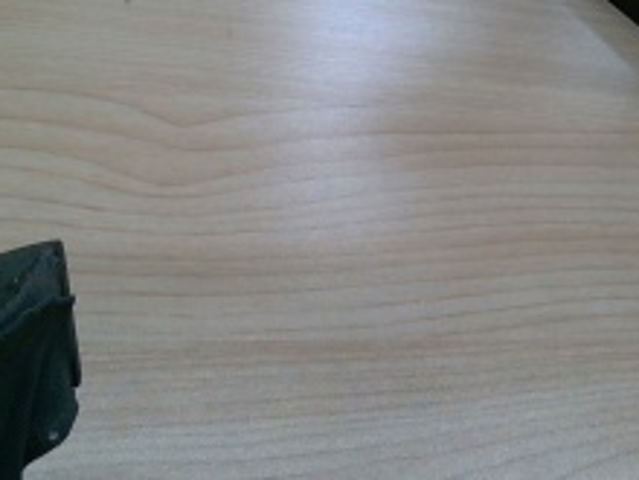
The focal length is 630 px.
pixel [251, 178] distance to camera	171 mm
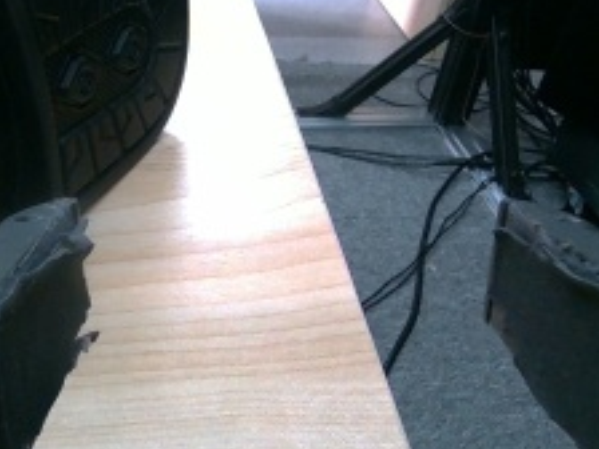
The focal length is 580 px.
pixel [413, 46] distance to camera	1371 mm
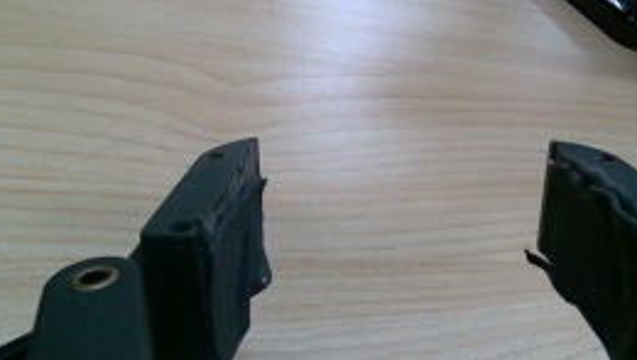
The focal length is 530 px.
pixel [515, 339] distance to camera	139 mm
